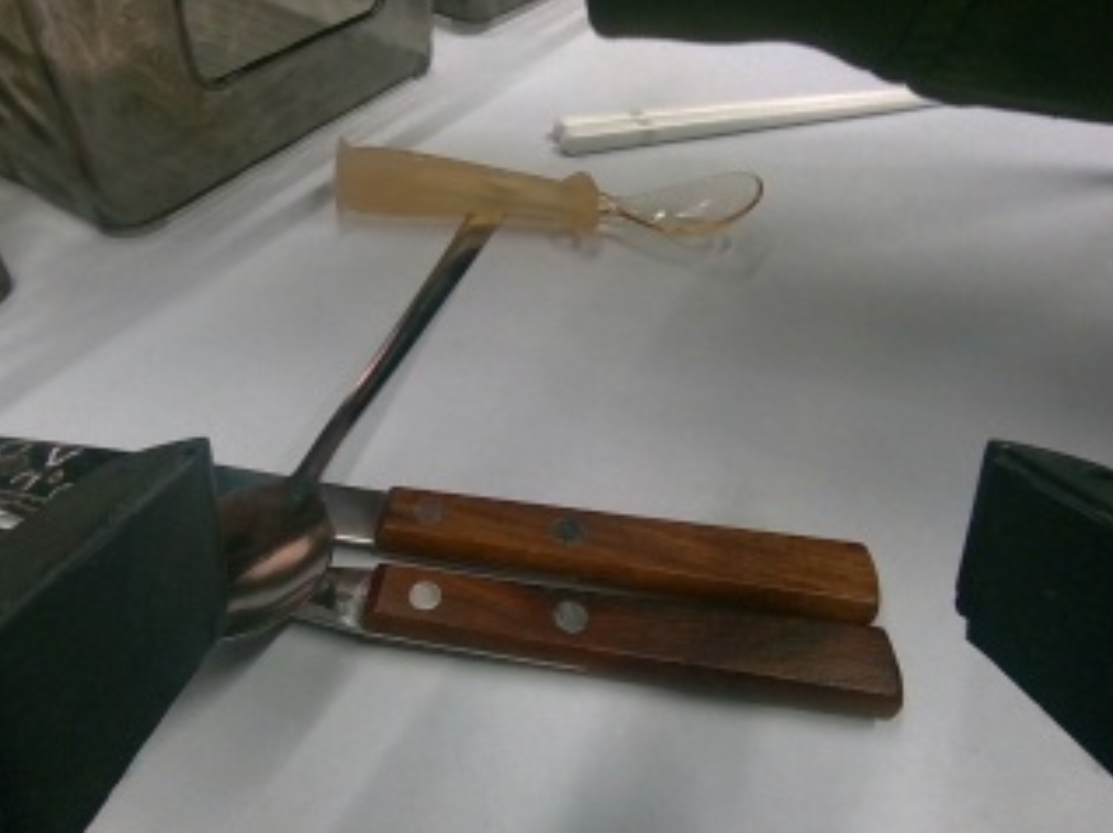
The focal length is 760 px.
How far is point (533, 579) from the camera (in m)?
0.148
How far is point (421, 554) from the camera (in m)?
0.147
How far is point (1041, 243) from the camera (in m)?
0.261
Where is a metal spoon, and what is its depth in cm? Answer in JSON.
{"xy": [271, 516], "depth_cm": 13.2}
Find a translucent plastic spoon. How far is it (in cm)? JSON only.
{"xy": [404, 183], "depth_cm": 22.5}
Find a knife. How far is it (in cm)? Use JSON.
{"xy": [771, 572], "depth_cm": 14.6}
